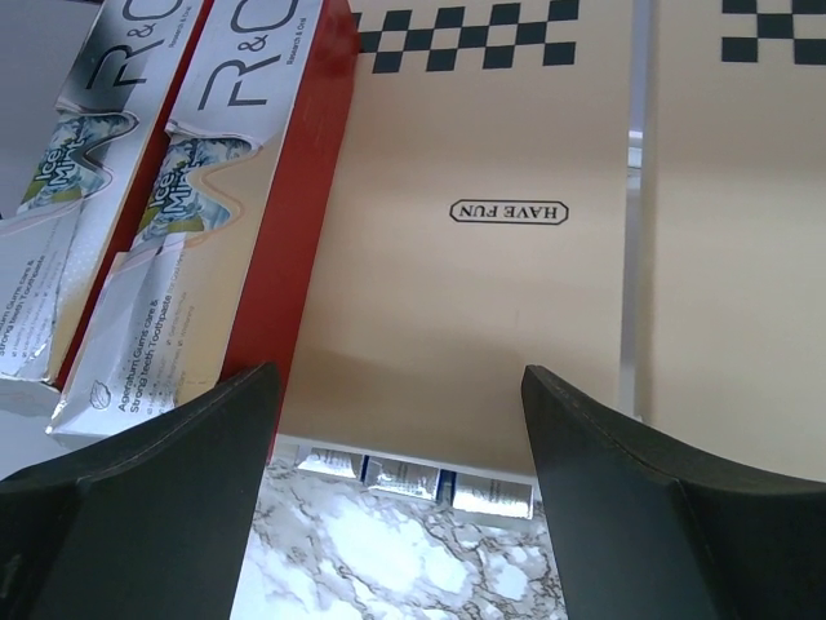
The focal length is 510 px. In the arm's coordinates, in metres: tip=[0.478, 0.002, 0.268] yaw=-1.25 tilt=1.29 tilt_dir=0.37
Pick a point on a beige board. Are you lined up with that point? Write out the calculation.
Beige board: at (431, 309)
Spot straight below the gripper: (403, 392)
Error right in the image ≈ 0.009 m
Error up in the image ≈ 0.028 m
Image right, in the arm's axes = (cos(yaw), sin(yaw)) = (cos(-1.25), sin(-1.25)) = (0.315, -0.949)
Image up, in the arm's axes = (-sin(yaw), cos(yaw)) = (0.949, 0.315)
Move = error right · image right + error up · image up = 0.009 · (0.315, -0.949) + 0.028 · (0.949, 0.315) = (0.029, 0.000) m
Goal = tip + move = (0.478, 0.002) + (0.029, 0.000) = (0.507, 0.002) m
Distance to move = √(0.029² + 0.000²) = 0.029 m
Lined up (within 0.02 m)? 0.029 ≥ 0.02, so no
